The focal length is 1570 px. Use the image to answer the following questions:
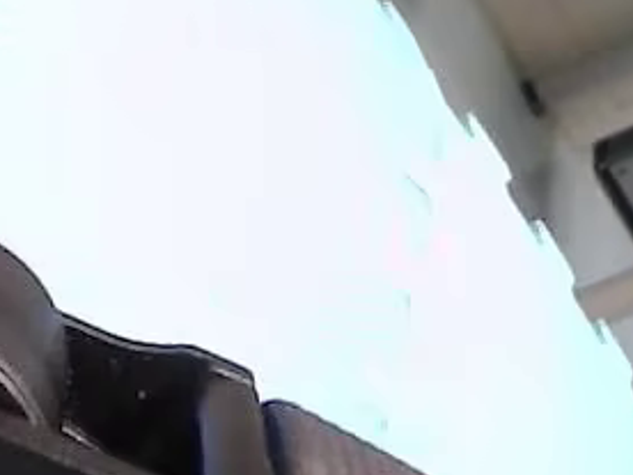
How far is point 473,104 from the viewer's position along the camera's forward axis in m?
2.46

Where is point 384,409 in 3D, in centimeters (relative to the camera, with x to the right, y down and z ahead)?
(1.9, 4.9, 44.5)

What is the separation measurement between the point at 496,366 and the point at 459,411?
4.5 cm

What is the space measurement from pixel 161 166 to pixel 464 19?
7.386 ft

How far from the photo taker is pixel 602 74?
8.984 feet

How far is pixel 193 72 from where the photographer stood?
0.43 m

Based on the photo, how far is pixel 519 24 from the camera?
2705 mm

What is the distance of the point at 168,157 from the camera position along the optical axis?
0.40m

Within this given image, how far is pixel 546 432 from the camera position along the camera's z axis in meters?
0.55

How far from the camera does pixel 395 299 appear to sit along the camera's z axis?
48.3 cm

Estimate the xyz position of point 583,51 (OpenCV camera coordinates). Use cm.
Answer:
(47.2, -32.9, 271.7)

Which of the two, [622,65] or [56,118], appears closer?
[56,118]

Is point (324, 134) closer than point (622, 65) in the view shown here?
Yes

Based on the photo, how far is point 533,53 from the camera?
273.5 centimetres

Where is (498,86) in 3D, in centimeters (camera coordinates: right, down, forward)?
(30.6, -25.4, 260.3)

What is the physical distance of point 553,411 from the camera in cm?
56.2

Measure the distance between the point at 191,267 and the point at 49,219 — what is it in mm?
54

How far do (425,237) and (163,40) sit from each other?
0.14m

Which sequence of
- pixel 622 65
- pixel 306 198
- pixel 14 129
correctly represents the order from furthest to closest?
pixel 622 65, pixel 306 198, pixel 14 129

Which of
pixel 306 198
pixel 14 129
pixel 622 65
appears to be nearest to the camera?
pixel 14 129

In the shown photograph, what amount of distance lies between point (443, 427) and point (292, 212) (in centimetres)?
8.5
